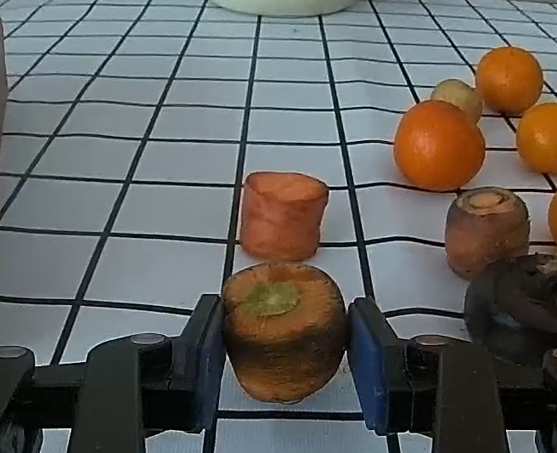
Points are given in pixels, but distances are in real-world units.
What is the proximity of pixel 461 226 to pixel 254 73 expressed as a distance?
20.5 centimetres

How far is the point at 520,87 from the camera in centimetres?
32.1

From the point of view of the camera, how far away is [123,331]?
7.50 inches

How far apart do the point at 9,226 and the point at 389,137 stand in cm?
18.2

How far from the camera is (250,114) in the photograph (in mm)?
326

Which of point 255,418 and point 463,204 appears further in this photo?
point 463,204

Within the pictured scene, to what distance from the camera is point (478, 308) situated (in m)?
0.18

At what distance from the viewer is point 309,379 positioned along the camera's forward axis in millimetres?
139

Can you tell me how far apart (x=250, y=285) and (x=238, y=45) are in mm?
304

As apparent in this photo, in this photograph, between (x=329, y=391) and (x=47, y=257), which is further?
(x=47, y=257)

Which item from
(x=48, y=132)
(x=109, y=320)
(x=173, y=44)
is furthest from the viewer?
(x=173, y=44)

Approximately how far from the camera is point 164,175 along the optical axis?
0.888ft

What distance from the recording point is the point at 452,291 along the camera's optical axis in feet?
0.69

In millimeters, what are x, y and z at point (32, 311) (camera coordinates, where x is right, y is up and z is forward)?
(-80, -29, 195)

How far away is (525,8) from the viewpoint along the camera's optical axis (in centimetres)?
53.9

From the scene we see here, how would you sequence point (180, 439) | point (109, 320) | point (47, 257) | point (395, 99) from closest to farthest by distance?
point (180, 439)
point (109, 320)
point (47, 257)
point (395, 99)

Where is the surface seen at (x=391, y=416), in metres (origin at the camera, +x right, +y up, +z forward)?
(0.019, -0.032, 0.104)

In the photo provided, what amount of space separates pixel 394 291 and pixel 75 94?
222 millimetres

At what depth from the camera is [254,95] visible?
1.138 feet

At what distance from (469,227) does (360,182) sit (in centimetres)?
7.4

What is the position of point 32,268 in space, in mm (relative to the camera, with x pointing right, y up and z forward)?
(-86, -16, 213)

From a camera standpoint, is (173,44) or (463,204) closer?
(463,204)

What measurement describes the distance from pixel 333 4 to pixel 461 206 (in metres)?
0.32
